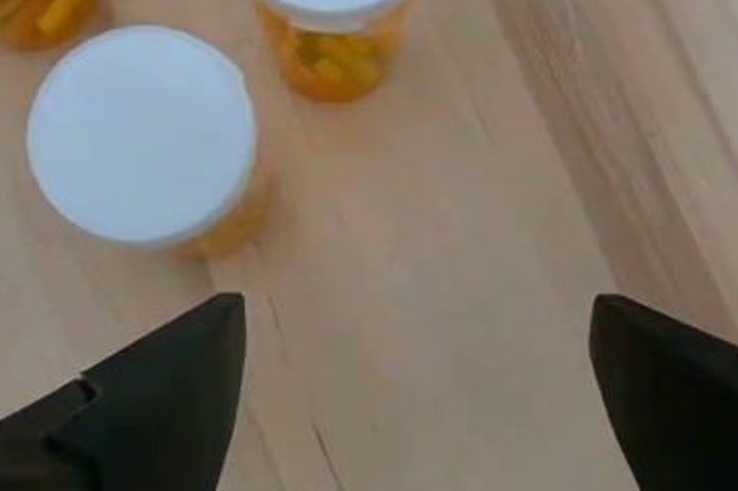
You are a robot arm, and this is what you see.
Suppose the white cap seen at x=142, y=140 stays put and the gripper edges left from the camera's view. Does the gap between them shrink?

yes

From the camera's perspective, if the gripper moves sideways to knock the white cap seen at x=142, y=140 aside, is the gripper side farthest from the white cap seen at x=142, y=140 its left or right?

right

